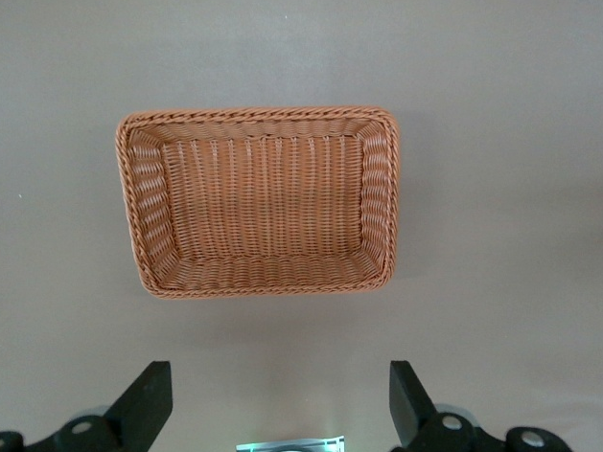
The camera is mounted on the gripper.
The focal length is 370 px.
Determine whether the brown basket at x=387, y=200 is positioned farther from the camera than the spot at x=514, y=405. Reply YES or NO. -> NO.
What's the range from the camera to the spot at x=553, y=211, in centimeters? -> Approximately 55.6 cm.
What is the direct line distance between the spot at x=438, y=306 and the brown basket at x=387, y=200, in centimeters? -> Approximately 22.6 cm.
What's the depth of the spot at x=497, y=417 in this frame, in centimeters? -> Approximately 66.3 cm.
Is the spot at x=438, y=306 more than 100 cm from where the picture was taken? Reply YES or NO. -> NO.
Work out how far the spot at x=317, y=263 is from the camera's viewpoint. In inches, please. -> Approximately 21.3 in.
